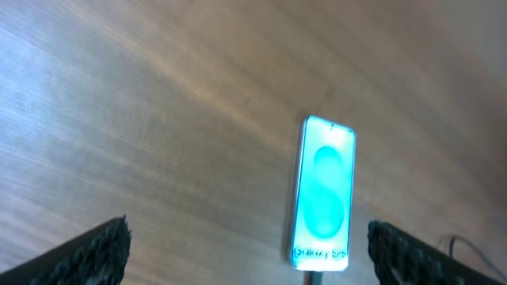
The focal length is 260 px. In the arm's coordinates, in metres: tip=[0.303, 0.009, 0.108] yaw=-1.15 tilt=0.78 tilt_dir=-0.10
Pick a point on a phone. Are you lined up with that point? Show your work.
Phone: pixel (325, 178)
Where the gripper would land if lowered straight down: (184, 213)
Offset right in the image: about 0.137 m
Offset up in the image: about 0.032 m
Image right, in the arm's axes = (cos(yaw), sin(yaw)) = (cos(-1.15), sin(-1.15)) = (0.408, -0.913)
Image up, in the arm's axes = (-sin(yaw), cos(yaw)) = (0.913, 0.408)
Move = offset right * image right + offset up * image up = 0.137 * (0.408, -0.913) + 0.032 * (0.913, 0.408) = (0.085, -0.112) m
Target = tip + move = (0.303, 0.009) + (0.085, -0.112) = (0.388, -0.103) m
Distance to move = sqrt(0.085^2 + (-0.112)^2) = 0.141 m
Lined up (within 0.02 m)? 0.141 >= 0.02, so no
